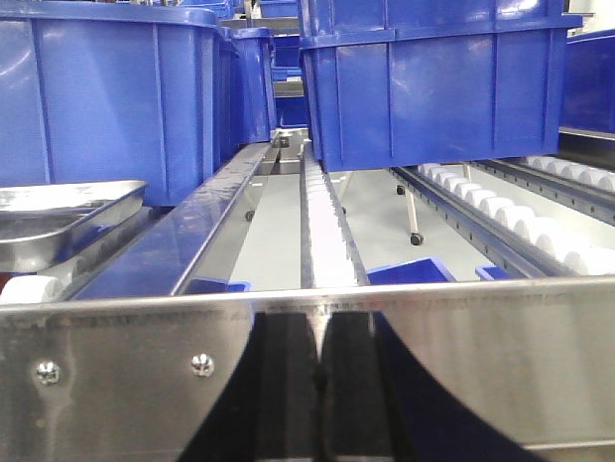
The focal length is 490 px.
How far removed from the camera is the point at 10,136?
430 millimetres

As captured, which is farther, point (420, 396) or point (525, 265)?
point (525, 265)

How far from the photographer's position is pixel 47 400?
174 millimetres

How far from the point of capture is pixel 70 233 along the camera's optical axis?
304 mm

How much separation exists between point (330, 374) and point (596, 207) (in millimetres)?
544

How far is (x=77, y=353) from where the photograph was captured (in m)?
0.178

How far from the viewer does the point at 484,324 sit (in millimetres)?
187

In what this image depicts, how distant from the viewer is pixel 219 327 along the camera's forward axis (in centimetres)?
18.3

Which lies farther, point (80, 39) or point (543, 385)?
point (80, 39)

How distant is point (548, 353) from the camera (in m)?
0.187

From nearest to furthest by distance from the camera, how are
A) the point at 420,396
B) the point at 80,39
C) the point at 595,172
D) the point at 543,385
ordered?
the point at 420,396 → the point at 543,385 → the point at 80,39 → the point at 595,172

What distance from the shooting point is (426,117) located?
0.647m

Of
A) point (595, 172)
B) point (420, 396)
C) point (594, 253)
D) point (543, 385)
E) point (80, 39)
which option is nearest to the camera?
point (420, 396)

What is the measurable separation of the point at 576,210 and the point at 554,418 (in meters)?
0.451

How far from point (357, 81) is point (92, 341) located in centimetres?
52.9

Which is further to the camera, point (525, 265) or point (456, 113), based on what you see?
point (456, 113)

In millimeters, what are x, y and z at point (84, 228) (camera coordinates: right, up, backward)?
(-146, 2, -325)

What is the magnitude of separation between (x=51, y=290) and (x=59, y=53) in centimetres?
24.4

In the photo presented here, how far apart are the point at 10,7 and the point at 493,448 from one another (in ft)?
1.508

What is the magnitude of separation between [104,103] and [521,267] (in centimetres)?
37.3

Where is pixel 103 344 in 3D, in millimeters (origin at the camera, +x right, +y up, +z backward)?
(-73, -41, -180)

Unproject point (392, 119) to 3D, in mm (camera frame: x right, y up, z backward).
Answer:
(113, 149, -650)

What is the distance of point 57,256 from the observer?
0.298 m
